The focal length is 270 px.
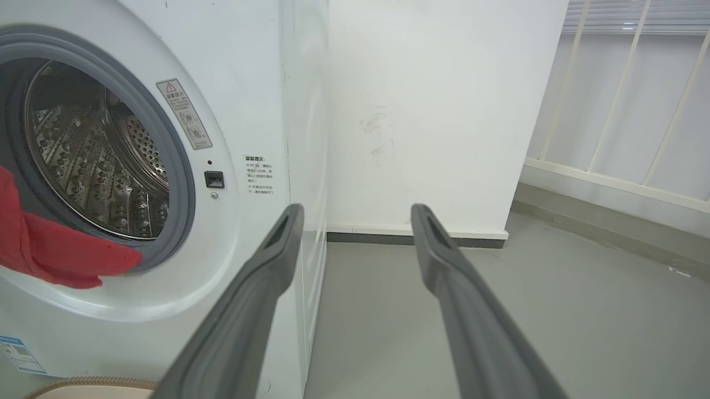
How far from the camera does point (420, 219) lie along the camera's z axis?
103 millimetres

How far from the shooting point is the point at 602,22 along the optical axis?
1.101 metres

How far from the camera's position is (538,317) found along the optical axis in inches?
30.56

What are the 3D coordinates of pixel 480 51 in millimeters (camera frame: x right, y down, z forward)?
(378, -433, 816)

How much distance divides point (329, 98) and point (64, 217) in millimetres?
694

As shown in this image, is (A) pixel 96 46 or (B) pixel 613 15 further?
(B) pixel 613 15

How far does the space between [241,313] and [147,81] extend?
0.346 meters

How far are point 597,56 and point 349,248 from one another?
137.6 cm

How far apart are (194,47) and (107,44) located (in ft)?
0.356

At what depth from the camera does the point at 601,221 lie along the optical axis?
3.973 ft

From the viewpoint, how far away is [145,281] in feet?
1.391

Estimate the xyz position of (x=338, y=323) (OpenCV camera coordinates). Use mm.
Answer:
(-42, 343, 732)

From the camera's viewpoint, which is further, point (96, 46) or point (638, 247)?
point (638, 247)

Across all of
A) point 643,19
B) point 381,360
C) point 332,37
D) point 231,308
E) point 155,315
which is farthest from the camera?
point 643,19

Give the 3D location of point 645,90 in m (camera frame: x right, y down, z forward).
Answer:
(1.235, -0.448, 1.104)

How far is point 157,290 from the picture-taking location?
0.430 m

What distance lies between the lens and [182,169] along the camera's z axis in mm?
341

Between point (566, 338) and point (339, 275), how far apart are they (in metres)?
0.655

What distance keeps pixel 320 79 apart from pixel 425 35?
0.428 metres

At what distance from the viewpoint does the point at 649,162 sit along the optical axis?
1.158 m

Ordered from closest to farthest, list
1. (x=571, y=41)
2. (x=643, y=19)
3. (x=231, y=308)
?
(x=231, y=308)
(x=643, y=19)
(x=571, y=41)

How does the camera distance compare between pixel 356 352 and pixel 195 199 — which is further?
pixel 356 352

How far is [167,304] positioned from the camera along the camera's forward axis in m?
0.435
